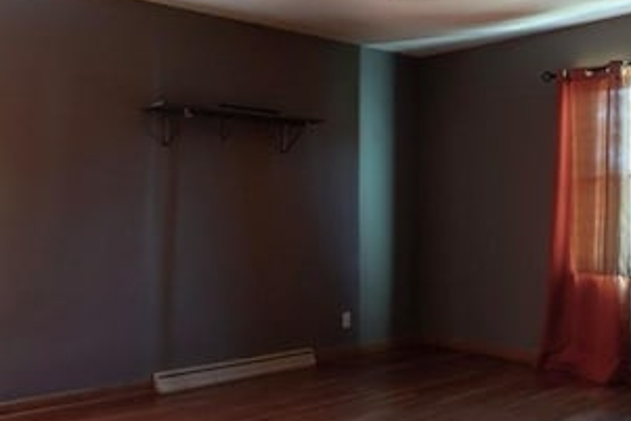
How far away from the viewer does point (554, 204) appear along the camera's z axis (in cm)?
492

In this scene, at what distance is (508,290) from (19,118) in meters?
3.55

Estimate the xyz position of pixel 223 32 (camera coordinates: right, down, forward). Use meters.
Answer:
(-0.62, -1.22, 4.90)

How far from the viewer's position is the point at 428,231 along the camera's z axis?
5968 millimetres

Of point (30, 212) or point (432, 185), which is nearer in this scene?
point (30, 212)

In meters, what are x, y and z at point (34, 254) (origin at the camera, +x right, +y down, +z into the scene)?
(-1.56, 0.24, 4.18)

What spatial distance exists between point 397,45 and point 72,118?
258 centimetres

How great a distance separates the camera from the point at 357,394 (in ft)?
14.5

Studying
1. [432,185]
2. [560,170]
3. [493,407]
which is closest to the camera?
[493,407]

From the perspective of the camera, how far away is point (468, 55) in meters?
5.64

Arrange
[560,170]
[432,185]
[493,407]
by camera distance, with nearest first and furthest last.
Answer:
[493,407], [560,170], [432,185]

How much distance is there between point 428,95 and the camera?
5947mm

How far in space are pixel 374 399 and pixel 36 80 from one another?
2.68 metres

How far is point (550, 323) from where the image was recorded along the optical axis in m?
4.91

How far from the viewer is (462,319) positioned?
5.73 meters

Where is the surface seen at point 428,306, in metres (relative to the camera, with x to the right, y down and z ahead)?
(0.97, 0.81, 5.99)

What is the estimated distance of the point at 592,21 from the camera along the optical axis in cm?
472

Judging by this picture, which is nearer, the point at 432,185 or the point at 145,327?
the point at 145,327

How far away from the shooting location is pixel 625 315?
4510 millimetres

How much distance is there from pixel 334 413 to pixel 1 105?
98.1 inches

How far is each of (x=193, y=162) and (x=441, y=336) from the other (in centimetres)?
255

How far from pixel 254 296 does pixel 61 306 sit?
1.28 metres

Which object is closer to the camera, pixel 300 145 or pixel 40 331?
pixel 40 331
